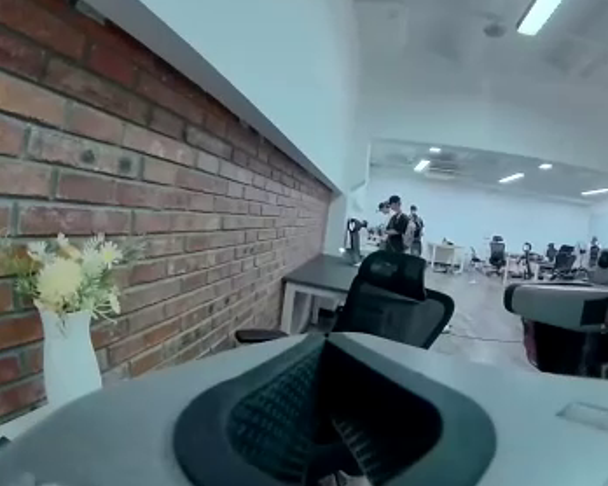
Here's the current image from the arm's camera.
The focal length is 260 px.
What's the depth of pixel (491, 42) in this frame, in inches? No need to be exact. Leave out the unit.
77

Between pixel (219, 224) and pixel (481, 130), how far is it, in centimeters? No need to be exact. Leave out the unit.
293

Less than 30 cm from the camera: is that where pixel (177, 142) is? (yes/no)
no

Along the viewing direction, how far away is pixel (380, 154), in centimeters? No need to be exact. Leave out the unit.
445

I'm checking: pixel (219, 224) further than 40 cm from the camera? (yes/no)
yes

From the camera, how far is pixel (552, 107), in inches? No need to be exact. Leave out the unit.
82

